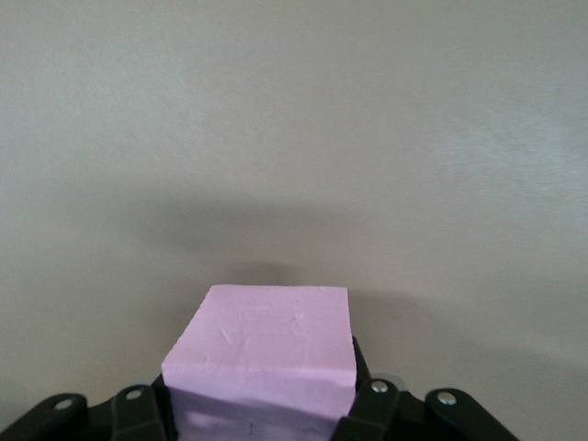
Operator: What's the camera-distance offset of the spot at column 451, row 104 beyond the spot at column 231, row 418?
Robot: around 0.092m
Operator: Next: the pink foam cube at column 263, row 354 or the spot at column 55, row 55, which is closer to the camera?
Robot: the pink foam cube at column 263, row 354
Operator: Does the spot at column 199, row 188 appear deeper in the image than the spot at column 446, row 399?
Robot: yes
